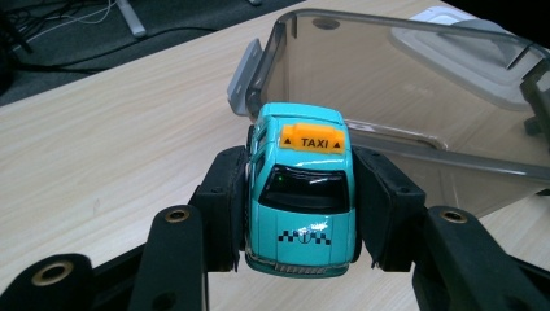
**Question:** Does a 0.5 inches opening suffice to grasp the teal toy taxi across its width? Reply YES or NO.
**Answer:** NO

